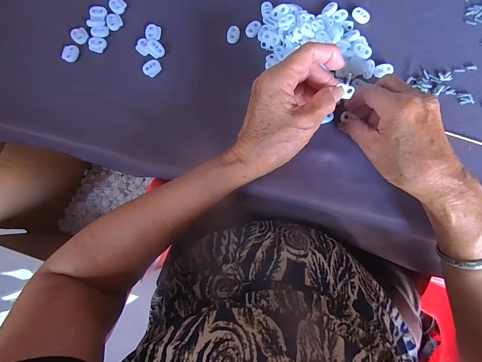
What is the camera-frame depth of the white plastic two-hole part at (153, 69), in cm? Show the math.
Edges: (144, 73), (159, 62)
True span across the view ≈ 2.4 cm
Span in pixels = √((159 − 144)² + (73 − 62)²) = 19 px
Focal length ≈ 260 px
Depth = focal length × true span / span in pixels = 260 × 2.4 / 19 = 32.8 cm
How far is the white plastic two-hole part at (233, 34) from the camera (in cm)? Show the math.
Edges: (233, 25), (233, 44)
True span across the view ≈ 2.4 cm
Span in pixels = 44 − 25 = 19 px
Depth = focal length × true span / span in pixels = 260 × 2.4 / 19 = 32.8 cm
